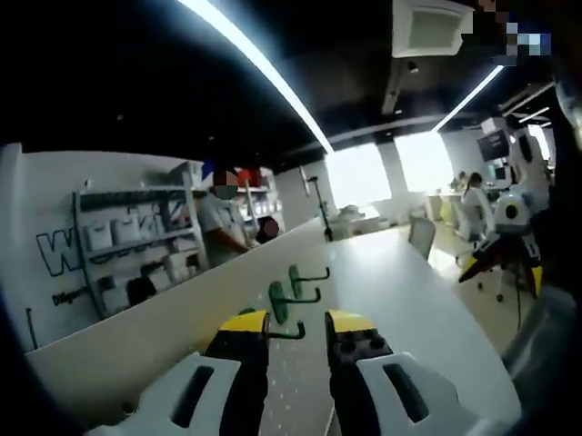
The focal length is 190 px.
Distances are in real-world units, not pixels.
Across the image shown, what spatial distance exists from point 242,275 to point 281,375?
0.11m

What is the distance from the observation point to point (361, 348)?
0.217ft

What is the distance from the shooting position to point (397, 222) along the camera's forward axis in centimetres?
491.8

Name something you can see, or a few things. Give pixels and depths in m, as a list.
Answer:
- green hook [280,307]: 0.170 m

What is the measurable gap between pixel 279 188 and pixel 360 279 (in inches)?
179.45

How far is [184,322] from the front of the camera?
0.249 feet

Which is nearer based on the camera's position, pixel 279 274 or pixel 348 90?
pixel 279 274

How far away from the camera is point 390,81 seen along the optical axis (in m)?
2.33

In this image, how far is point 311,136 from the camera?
4339mm

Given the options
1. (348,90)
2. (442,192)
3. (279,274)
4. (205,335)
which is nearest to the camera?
(205,335)

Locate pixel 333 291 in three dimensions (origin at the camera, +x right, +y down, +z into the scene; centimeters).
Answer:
(8.7, 15.3, 40.2)

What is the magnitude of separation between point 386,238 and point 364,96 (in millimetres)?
3036

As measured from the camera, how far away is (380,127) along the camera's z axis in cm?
418.7

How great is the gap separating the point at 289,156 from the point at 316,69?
3126 millimetres

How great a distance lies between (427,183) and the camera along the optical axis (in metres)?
4.52

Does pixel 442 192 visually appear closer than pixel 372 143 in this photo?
Yes

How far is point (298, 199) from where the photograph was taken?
200.69 inches

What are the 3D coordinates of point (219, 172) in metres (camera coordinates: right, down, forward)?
(-0.604, -0.405, 1.454)
